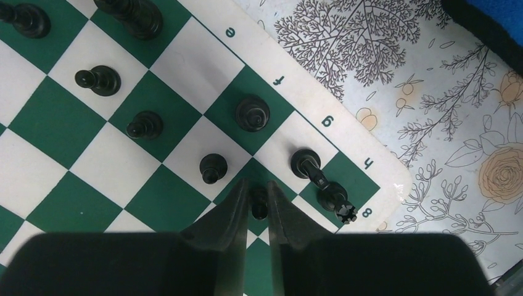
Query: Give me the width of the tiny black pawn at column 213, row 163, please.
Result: 1.6 centimetres
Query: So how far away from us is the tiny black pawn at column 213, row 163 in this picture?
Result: 14.8 centimetres
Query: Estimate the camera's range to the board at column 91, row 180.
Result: 15.1 centimetres
